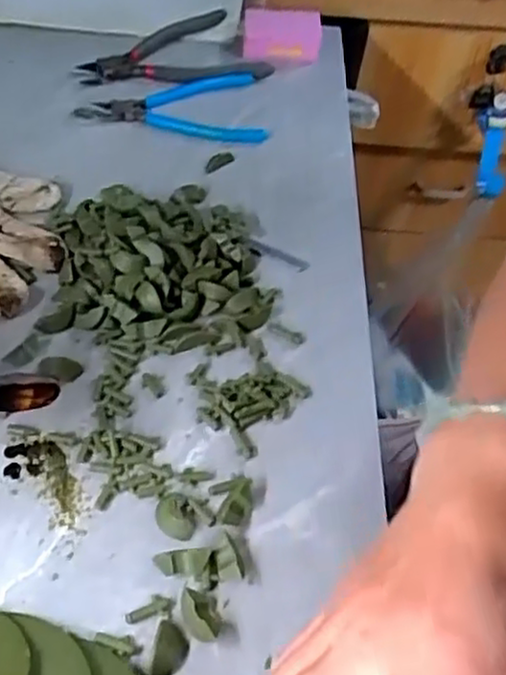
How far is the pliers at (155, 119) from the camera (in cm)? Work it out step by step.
Edges: (73, 111), (268, 138)
Actual size across the line of sight: about 17.3 cm
Size in pixels = sqrt((268 - 73)^2 + (138 - 111)^2) = 197 px
Focal length: about 720 px
Depth = focal length * actual size / size in pixels = 720 * 17.3 / 197 = 63.2 cm
